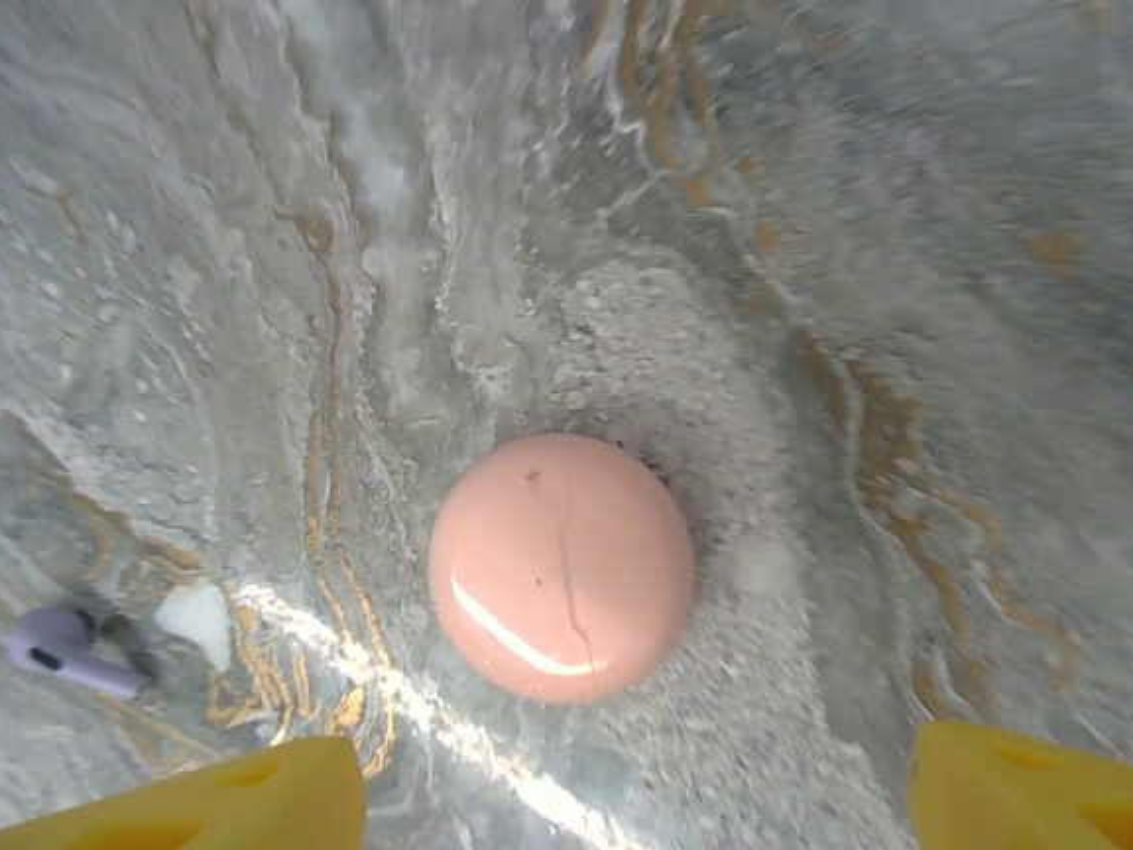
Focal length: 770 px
true width of the salmon-pink round plastic disc:
4.7cm
front-most of the salmon-pink round plastic disc, the small lavender earbud at x=48, y=640:
the salmon-pink round plastic disc
the salmon-pink round plastic disc at x=559, y=542–the small lavender earbud at x=48, y=640 distance:
12.5cm
